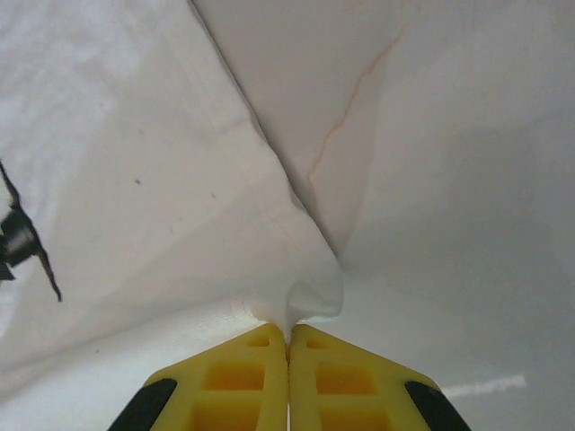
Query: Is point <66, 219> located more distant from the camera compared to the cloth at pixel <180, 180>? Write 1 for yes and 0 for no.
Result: 1
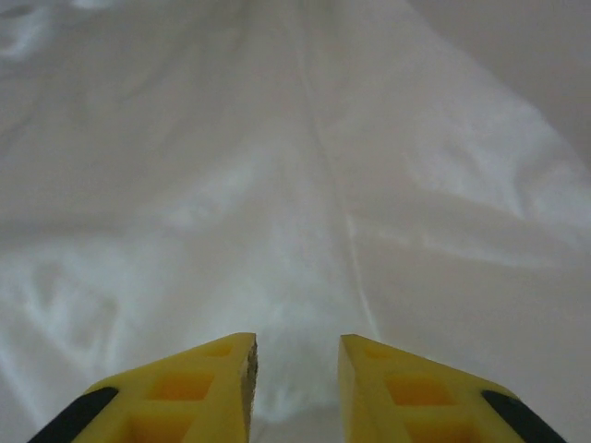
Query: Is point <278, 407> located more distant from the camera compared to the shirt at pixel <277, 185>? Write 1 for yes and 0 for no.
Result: 0
